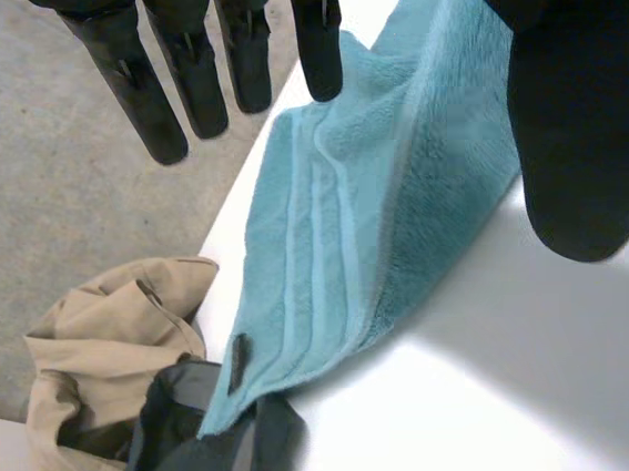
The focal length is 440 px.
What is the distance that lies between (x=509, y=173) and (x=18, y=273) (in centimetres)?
69.8

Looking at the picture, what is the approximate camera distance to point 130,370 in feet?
1.447

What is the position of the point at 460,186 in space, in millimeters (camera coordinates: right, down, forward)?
(81, -27, 237)

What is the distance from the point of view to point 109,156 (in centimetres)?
68.4

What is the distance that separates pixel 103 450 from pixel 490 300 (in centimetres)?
48.0

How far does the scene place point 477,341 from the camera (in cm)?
20.8

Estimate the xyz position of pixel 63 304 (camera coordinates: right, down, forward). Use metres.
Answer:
(-0.320, 0.088, 0.560)

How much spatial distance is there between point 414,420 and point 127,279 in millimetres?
476

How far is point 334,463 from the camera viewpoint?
9.90 inches

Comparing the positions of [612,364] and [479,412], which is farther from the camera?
[479,412]

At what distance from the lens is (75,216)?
0.676 metres

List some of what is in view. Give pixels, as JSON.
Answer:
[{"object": "towel", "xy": [378, 217]}]

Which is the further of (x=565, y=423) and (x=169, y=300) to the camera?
(x=169, y=300)

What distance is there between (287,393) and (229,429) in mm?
57

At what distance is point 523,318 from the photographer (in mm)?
193

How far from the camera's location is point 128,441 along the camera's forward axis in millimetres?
512

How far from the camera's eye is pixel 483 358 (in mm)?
202

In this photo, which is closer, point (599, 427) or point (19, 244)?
point (599, 427)
